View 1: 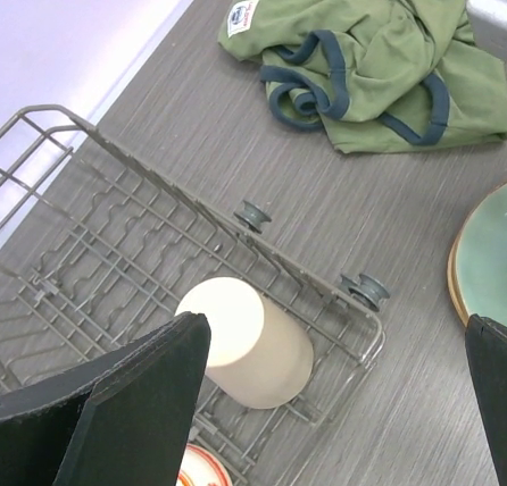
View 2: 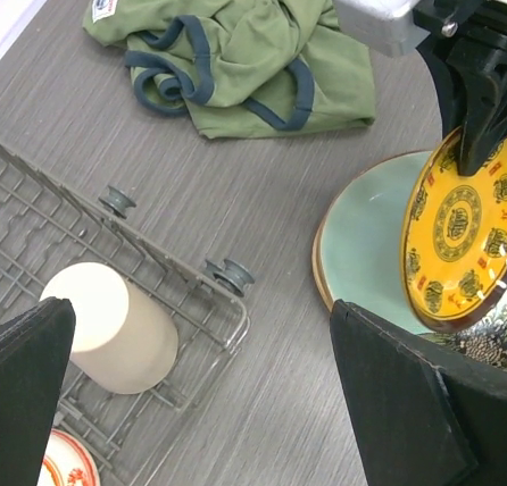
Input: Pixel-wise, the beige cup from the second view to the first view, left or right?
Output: right
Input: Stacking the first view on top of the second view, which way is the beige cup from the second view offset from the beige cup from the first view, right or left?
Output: left
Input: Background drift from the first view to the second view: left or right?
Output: left
